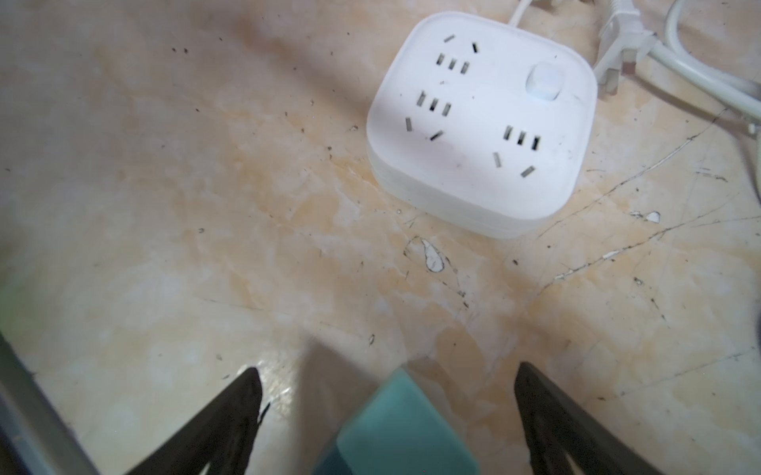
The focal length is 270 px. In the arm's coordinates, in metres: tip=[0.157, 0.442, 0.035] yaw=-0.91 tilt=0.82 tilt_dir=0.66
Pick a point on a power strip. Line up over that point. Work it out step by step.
Power strip: pixel (482, 113)
Where the gripper would land: (384, 383)
Gap right in the picture ≈ 0.045 m
Gap up in the picture ≈ 0.107 m
Picture right, in the arm's axes = (cos(yaw), sin(yaw)) = (cos(-0.91), sin(-0.91)) = (0.614, -0.790)
Picture up, in the arm's axes = (-sin(yaw), cos(yaw)) = (0.790, 0.614)
Move = gap right · picture right + gap up · picture up = 0.045 · (0.614, -0.790) + 0.107 · (0.790, 0.614) = (0.112, 0.030) m
Goal = tip + move = (0.157, 0.442) + (0.112, 0.030) = (0.269, 0.472) m
Length of the move = √(0.112² + 0.030²) = 0.116 m
Lined up before moving (within 0.02 m)? 0.116 ≥ 0.02, so no
